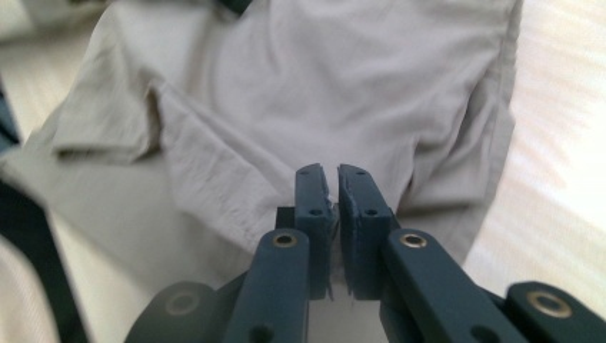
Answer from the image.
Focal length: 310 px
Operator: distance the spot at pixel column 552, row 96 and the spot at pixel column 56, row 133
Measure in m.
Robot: 0.345 m
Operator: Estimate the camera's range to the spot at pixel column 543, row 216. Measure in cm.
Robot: 16.6 cm
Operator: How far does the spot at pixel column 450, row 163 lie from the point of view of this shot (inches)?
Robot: 7.2 in
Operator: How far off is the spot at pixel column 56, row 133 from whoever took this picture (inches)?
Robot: 8.6 in
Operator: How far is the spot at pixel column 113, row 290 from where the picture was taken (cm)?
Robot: 16.3 cm
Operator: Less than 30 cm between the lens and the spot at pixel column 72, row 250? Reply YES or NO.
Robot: YES
